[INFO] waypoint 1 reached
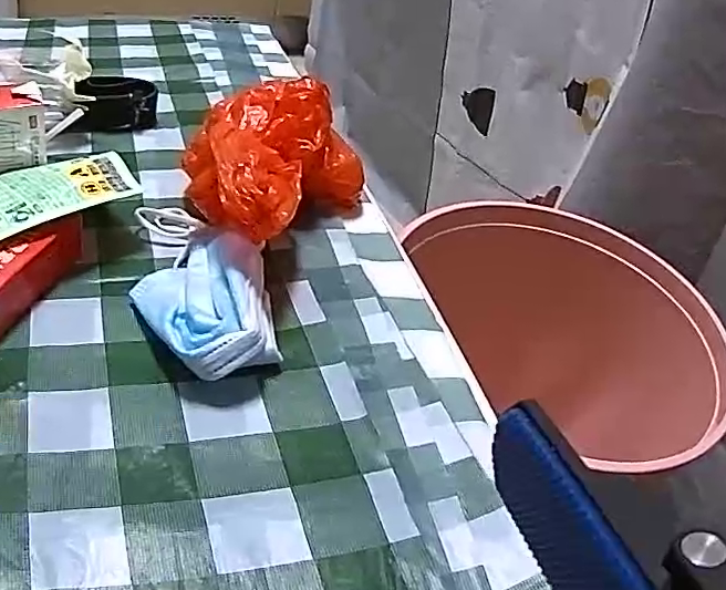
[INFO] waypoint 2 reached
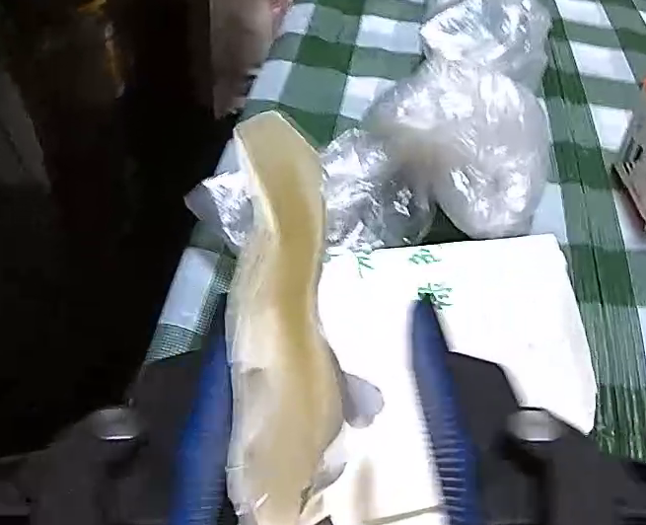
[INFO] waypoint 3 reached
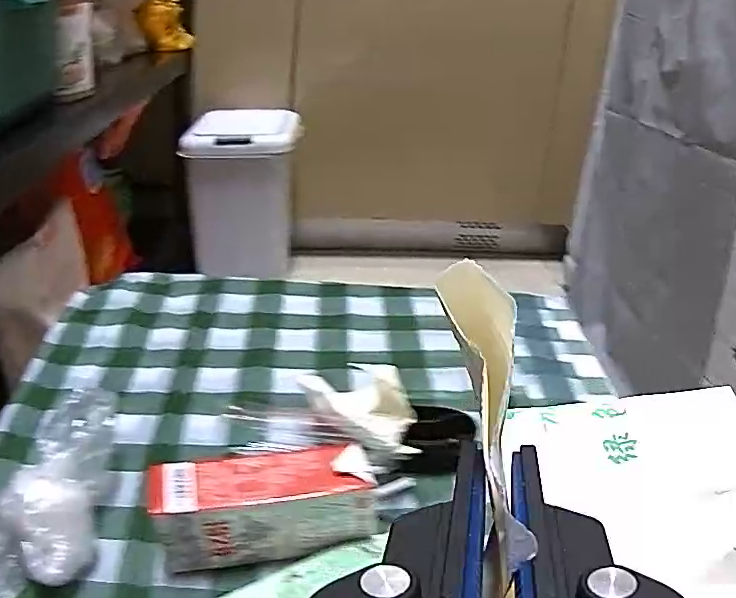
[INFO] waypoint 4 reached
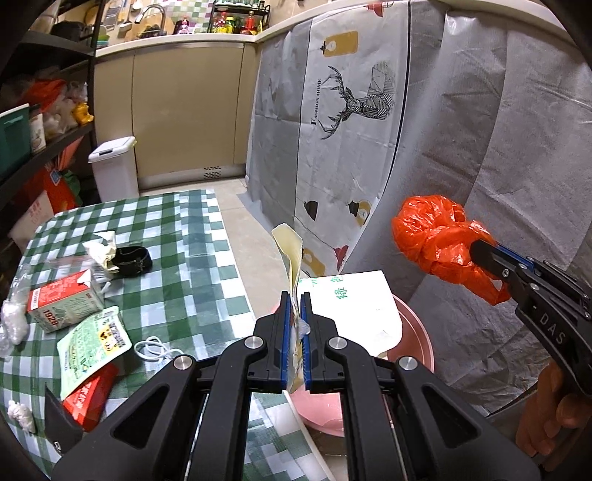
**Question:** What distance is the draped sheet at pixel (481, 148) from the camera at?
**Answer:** 8.7 inches from the camera.

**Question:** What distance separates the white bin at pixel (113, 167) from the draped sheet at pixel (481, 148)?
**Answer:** Roughly 43.3 inches.

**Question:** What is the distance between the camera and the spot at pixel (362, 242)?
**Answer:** The depth is 17.1 inches.

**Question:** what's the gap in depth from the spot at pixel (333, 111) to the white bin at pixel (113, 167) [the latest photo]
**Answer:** Roughly 7.8 inches.

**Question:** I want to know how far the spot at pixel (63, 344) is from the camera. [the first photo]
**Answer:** About 10.6 inches from the camera.

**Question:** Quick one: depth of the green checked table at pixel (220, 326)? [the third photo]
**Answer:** It's 20.8 inches away.

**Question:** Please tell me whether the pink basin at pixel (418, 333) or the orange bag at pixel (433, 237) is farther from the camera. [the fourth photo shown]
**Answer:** That would be the pink basin.

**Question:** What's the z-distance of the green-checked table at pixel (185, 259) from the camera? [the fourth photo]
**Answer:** Somewhere near 11.8 inches.

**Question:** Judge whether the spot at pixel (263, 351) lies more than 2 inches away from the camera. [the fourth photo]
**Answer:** Yes.

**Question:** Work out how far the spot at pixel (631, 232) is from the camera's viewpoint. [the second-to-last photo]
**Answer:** The spot at pixel (631, 232) sits about 37.7 inches away.

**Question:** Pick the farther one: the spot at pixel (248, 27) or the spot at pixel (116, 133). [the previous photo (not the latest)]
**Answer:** The spot at pixel (248, 27), by depth.

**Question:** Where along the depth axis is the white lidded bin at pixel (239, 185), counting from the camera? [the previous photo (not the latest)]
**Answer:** The white lidded bin at pixel (239, 185) sits about 39.6 inches away.

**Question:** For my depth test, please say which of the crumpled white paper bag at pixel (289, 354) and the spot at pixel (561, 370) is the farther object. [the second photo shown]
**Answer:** The spot at pixel (561, 370) is further away.

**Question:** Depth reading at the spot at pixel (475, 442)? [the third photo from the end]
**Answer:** Estimated at 3.2 inches.

